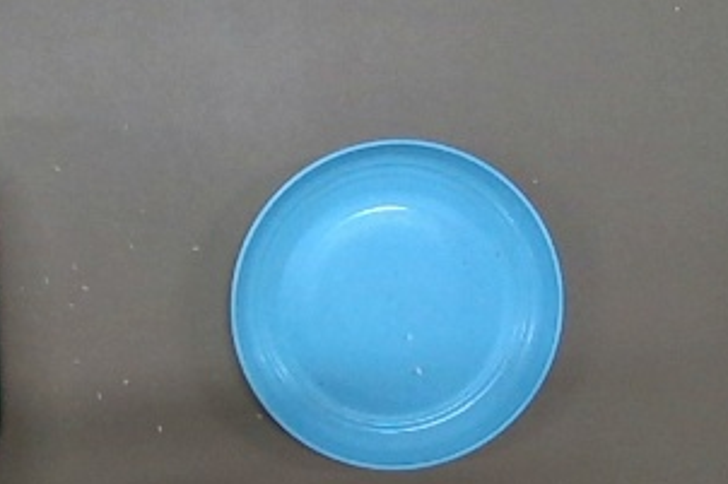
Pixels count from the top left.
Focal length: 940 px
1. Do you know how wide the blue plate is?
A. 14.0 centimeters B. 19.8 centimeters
B.
